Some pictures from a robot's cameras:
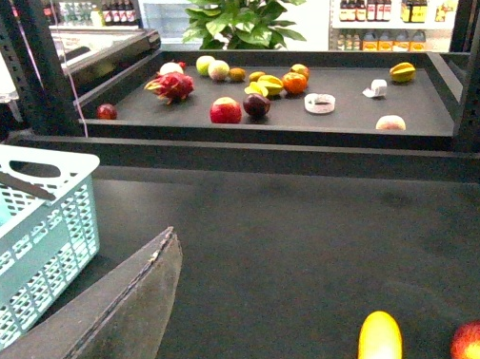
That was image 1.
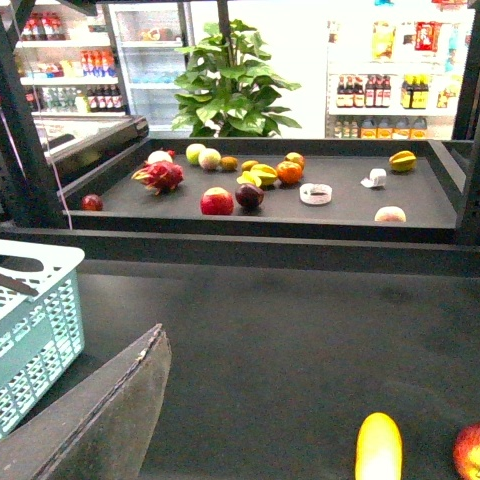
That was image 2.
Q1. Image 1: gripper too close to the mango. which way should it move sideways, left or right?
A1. Left

